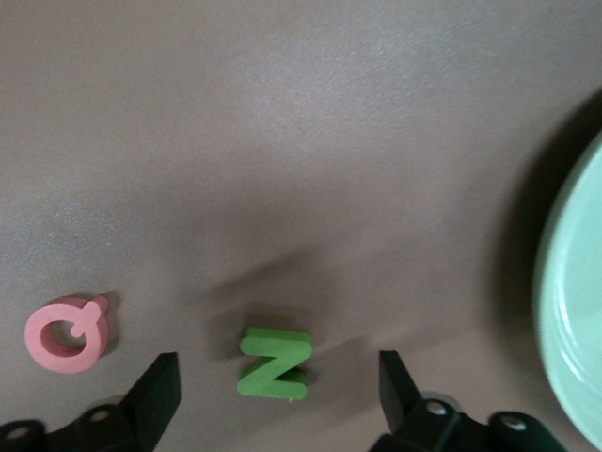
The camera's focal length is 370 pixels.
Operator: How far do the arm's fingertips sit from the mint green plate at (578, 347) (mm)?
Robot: 136 mm
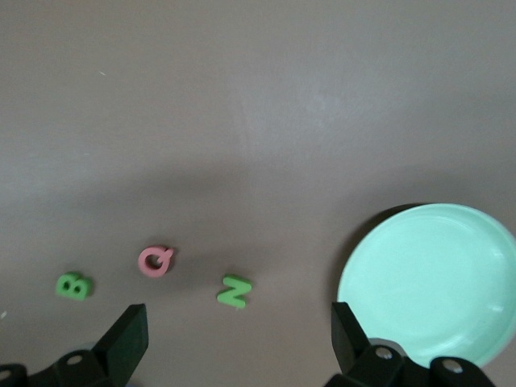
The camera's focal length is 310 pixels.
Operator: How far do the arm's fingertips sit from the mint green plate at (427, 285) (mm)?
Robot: 271 mm
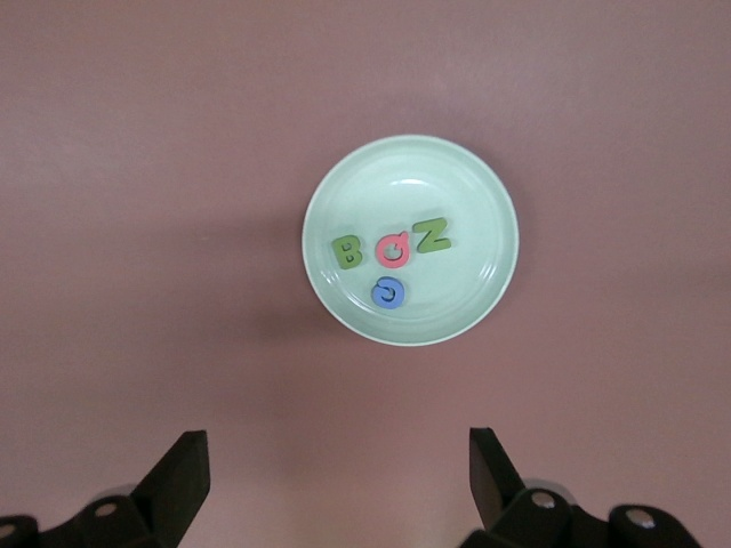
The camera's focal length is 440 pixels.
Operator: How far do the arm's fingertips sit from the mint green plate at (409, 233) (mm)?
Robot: 281 mm
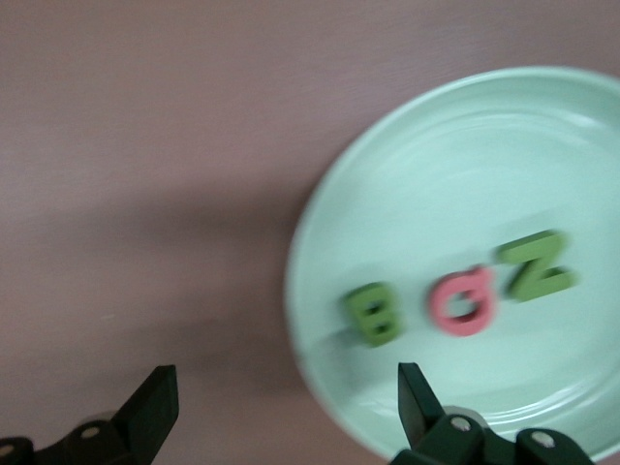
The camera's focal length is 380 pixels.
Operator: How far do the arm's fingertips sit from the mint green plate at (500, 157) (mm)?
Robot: 139 mm
